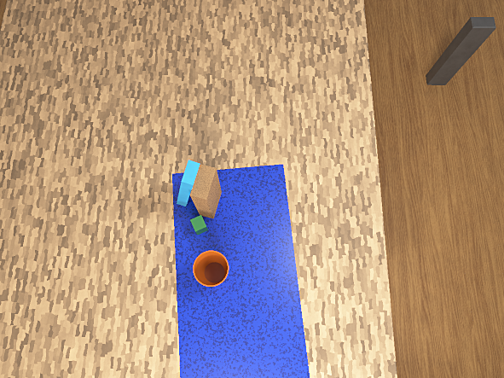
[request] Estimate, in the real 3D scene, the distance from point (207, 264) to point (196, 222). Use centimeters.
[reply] 11.6 cm
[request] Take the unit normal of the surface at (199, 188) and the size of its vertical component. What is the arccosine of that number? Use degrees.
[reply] 0°
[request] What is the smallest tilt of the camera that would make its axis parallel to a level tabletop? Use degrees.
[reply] 72°
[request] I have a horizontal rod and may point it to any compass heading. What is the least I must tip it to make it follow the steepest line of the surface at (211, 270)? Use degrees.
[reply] 1°
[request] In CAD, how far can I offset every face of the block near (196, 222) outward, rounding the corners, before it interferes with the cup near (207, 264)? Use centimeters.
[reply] 7.6 cm
